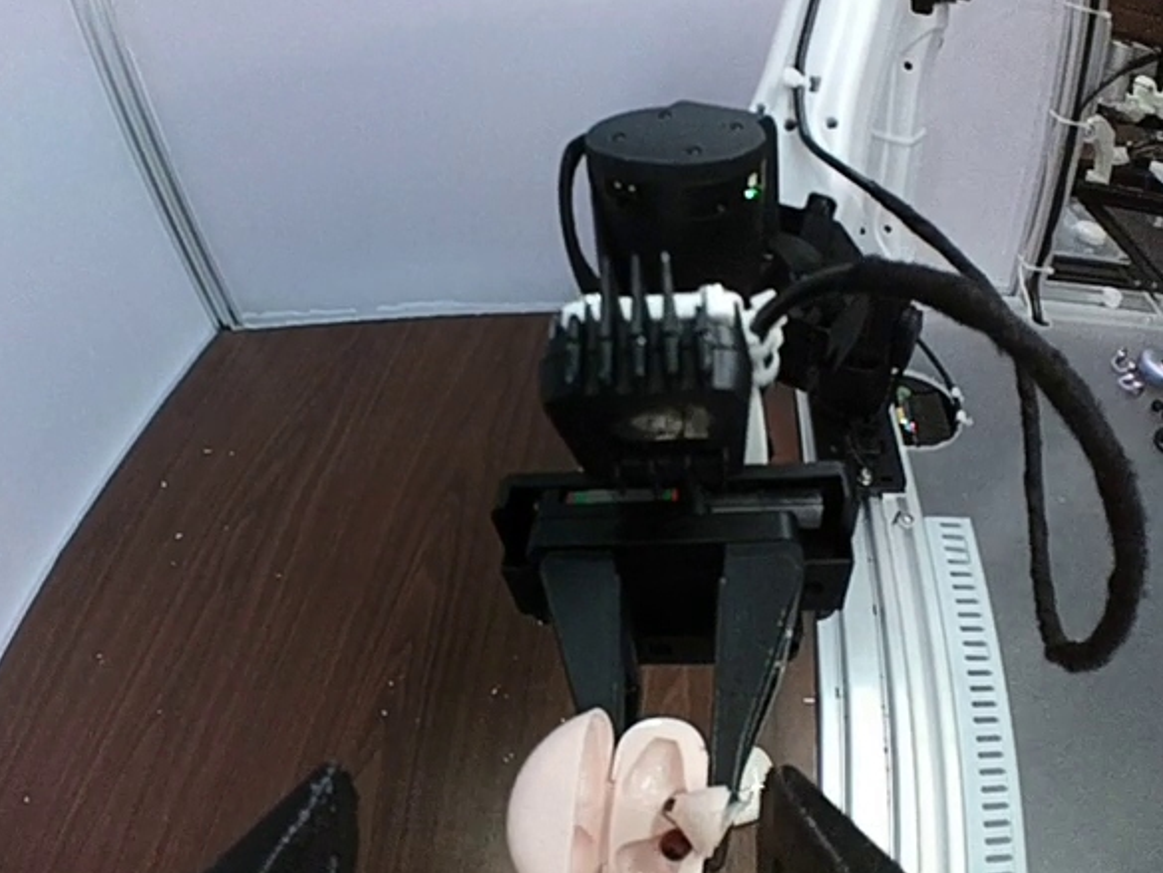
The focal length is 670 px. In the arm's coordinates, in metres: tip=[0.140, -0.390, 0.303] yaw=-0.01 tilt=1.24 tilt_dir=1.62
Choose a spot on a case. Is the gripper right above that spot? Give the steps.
Case: at (583, 836)
Going straight down, the gripper lands at: (584, 850)
Offset right in the image ~ -0.001 m
Offset up in the image ~ 0.003 m
Image right, in the arm's axes = (cos(yaw), sin(yaw)) = (cos(-0.01), sin(-0.01)) = (1.000, -0.010)
Image up, in the arm's axes = (-sin(yaw), cos(yaw)) = (0.010, 1.000)
Move = offset right * image right + offset up * image up = -0.001 * (1.000, -0.010) + 0.003 * (0.010, 1.000) = (-0.001, 0.003) m
New position = tip + move = (0.140, -0.390) + (-0.001, 0.003) = (0.139, -0.387) m
Length of the move = sqrt((-0.001)**2 + 0.003**2) = 0.003 m
Lined up (within 0.02 m)? 0.003 < 0.02, so yes
